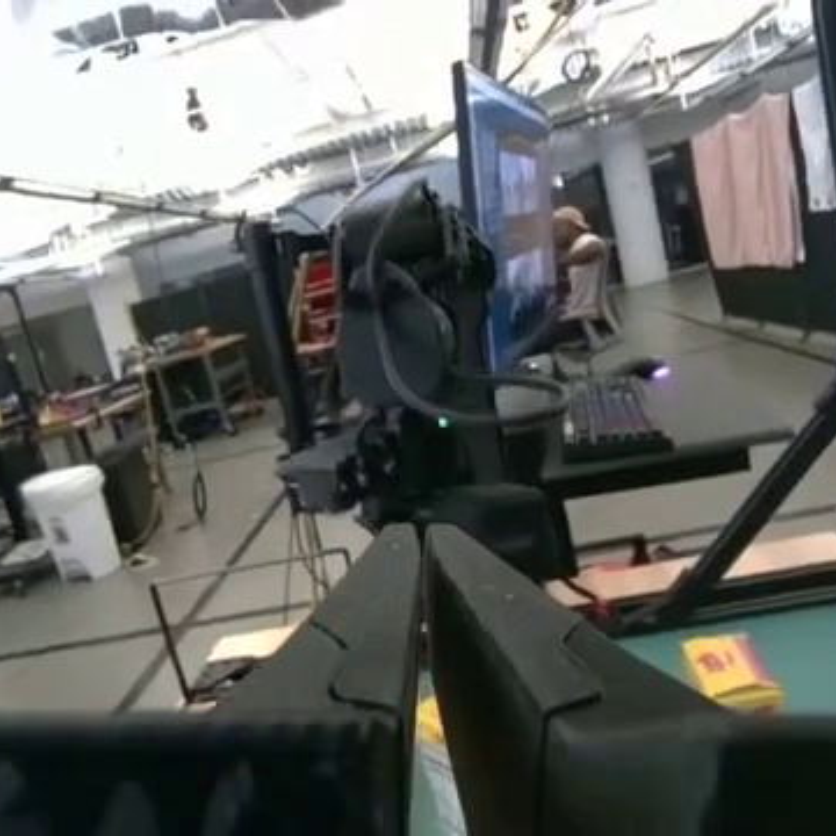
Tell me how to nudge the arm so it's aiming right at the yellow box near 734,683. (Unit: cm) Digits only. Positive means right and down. (21.8, 24.3)
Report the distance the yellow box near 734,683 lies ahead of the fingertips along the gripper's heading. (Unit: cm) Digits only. 27.2
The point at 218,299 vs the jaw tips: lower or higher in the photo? higher
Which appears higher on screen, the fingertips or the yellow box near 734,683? the fingertips
